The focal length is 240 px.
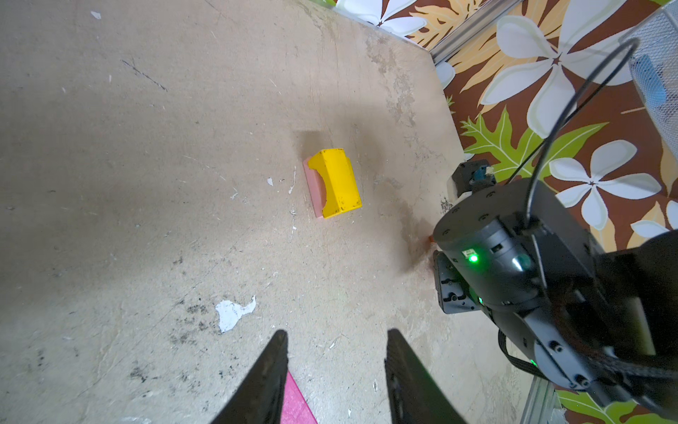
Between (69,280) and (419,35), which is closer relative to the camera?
(69,280)

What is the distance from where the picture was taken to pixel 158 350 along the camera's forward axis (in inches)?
6.05

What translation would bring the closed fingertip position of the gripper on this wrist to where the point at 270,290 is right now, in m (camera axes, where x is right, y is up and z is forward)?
(-0.057, -0.015, 0.112)

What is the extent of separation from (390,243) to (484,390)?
283 mm

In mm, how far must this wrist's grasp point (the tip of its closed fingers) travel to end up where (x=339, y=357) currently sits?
161

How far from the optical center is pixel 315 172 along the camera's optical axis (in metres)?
0.243

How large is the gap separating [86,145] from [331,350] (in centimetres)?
24.0

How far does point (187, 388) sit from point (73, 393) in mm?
55

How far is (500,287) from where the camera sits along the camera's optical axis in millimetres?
150

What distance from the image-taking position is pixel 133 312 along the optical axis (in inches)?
5.93

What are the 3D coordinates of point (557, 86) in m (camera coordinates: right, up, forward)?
(0.435, 0.228, 0.469)

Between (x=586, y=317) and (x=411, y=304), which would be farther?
(x=411, y=304)

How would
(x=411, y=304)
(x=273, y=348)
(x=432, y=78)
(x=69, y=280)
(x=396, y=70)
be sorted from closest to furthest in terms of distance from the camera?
(x=273, y=348) → (x=69, y=280) → (x=411, y=304) → (x=396, y=70) → (x=432, y=78)

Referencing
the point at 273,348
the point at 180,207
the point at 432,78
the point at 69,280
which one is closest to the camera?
the point at 273,348

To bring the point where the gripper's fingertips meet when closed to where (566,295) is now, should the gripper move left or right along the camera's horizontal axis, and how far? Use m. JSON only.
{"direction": "right", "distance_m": 0.132}

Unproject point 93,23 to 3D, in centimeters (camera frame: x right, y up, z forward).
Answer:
(-17.7, 12.6, 17.2)

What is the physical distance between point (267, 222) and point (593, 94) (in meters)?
0.585

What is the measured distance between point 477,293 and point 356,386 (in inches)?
5.97

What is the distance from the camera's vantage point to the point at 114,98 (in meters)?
0.169

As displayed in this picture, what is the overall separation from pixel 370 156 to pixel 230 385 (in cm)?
27.6

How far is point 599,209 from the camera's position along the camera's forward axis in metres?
0.452

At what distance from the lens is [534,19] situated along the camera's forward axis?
0.480 metres

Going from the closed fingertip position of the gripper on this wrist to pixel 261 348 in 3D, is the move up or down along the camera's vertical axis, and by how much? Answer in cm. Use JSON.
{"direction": "down", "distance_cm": 5.4}

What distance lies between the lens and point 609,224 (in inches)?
17.54

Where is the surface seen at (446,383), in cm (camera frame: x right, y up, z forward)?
(14.7, -22.0, 32.2)

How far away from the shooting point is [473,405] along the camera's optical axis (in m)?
0.348

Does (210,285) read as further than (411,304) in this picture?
No
